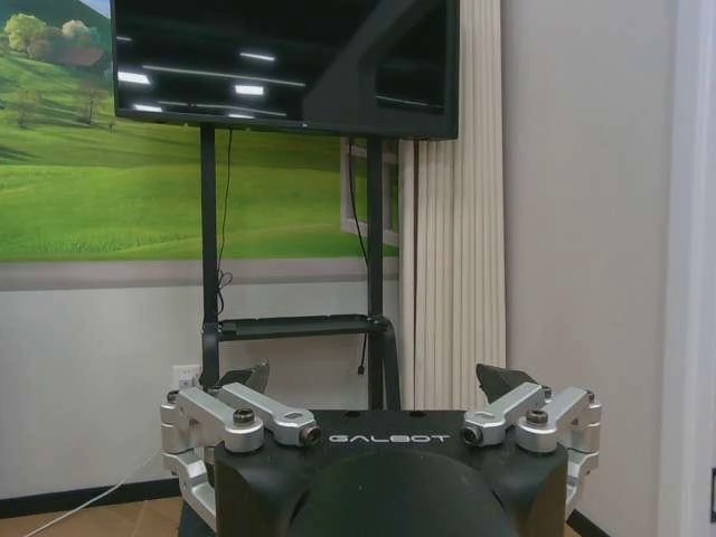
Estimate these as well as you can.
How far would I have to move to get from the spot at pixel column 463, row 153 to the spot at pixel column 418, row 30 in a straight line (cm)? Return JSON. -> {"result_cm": 40.2}
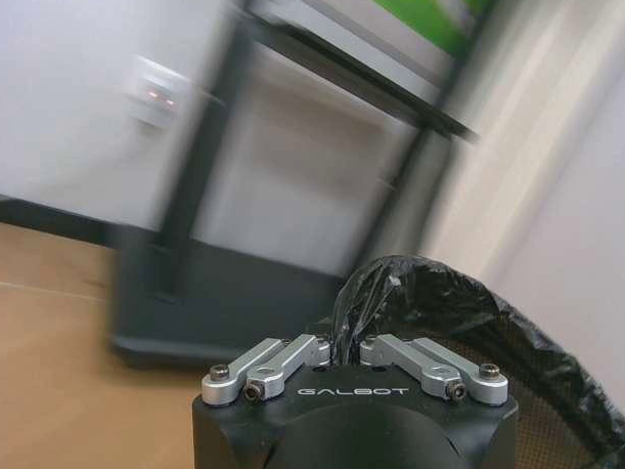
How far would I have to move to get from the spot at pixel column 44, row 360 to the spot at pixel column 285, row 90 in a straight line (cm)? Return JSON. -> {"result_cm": 73.7}
